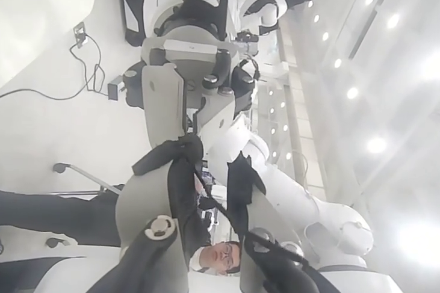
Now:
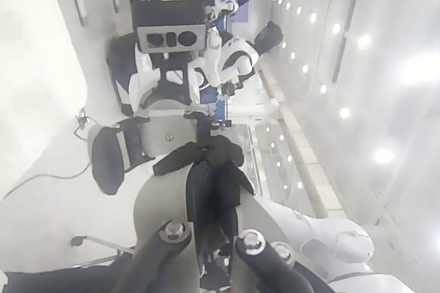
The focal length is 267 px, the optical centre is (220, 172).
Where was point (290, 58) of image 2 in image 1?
[313, 20]
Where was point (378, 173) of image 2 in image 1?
[366, 161]
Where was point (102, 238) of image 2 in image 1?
[86, 170]
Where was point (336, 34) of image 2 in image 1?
[367, 5]
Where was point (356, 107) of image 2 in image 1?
[365, 90]
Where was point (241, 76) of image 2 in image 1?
[262, 27]
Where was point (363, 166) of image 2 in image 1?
[354, 151]
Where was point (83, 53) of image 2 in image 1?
out of view
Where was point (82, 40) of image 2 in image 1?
out of view
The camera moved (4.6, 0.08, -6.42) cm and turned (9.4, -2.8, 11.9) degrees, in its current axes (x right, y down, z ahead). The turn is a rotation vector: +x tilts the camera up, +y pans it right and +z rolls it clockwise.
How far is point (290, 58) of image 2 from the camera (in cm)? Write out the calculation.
Same point in image 1: (313, 20)
Lens distortion: small
With the camera's turn undone = (313, 20) rotated by (-9.4, 2.8, -11.9) degrees = (293, 56)
Shift in x = 293 - 290 = 3 px, too small to triangulate
Depth by eye ≈ 691.1 cm
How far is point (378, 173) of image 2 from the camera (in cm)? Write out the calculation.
Same point in image 1: (366, 161)
Lens distortion: small
With the camera's turn undone = (366, 161) rotated by (-9.4, 2.8, -11.9) degrees = (382, 173)
Shift in x = 382 - 378 = 4 px, too small to triangulate
Depth by eye ≈ 475.5 cm
